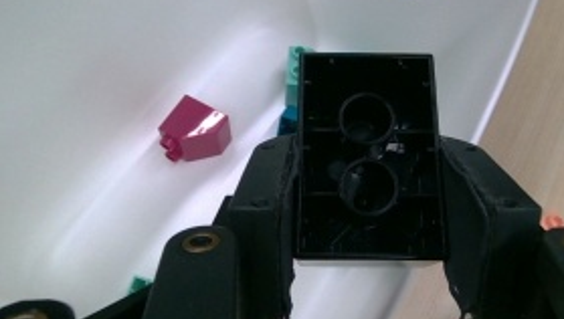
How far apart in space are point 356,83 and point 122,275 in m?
0.21

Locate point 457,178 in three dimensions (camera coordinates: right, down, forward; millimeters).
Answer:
(33, 4, 79)

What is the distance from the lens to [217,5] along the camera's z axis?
299mm

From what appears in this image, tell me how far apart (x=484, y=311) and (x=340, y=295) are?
0.641ft

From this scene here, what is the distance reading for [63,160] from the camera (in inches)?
10.02

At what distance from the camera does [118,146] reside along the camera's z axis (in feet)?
0.94

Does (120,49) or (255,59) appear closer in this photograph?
(120,49)

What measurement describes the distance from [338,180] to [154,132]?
9.08 inches

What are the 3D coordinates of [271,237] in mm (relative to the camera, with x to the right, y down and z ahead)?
(-1, 13, 73)

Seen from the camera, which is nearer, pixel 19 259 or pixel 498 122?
pixel 19 259

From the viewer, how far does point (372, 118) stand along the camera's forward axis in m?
0.10

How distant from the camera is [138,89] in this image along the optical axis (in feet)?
0.92

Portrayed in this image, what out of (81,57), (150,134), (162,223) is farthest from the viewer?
(150,134)

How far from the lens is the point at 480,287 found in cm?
6.9

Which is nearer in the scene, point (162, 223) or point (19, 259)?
point (19, 259)

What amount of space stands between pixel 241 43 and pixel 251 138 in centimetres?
7.9

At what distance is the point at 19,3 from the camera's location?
0.19 meters

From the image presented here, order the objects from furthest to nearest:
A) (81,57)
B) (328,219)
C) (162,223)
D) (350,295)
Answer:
(162,223), (350,295), (81,57), (328,219)

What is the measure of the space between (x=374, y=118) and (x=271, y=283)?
4.5 centimetres

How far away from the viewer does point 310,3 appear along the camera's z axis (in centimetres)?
31.3

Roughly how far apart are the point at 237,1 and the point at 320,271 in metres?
0.19

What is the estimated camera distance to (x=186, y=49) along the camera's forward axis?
0.30 meters

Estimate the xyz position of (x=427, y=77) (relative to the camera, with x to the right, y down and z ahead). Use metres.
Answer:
(0.033, -0.019, 0.098)
